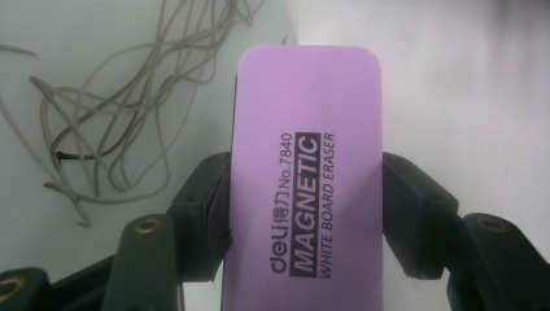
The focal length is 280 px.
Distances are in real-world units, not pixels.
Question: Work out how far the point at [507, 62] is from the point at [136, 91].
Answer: 0.263 metres

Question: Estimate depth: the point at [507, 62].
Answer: 0.217 metres

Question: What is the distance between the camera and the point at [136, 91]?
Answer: 0.116 metres

